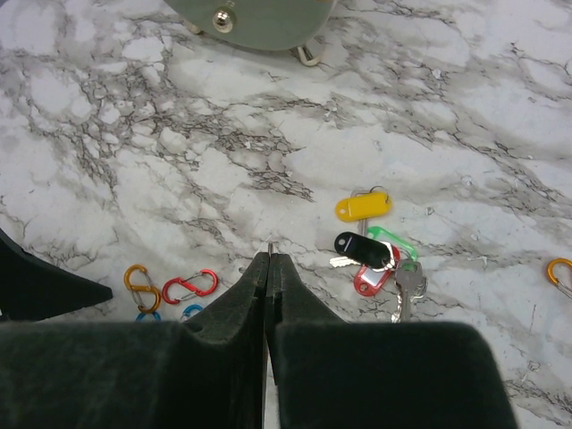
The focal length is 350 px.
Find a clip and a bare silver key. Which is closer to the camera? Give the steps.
Clip: at (136, 290), depth ≈ 31.7 cm
Bare silver key: at (409, 281), depth ≈ 28.0 cm
Compare the depths: 28.0 < 31.7
Closer: bare silver key
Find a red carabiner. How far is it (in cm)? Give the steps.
Pixel: (180, 281)
Endpoints: (162, 295), (217, 278)
Apparent size = √((217 − 162)² + (295 − 278)²) = 58 px
True size ≈ 5.3 cm
Depth = focal length × true size / apparent size = 350 × 5.3 / 58 = 32.0 cm
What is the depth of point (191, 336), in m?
0.04
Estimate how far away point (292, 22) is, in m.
0.32
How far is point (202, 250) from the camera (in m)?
0.32
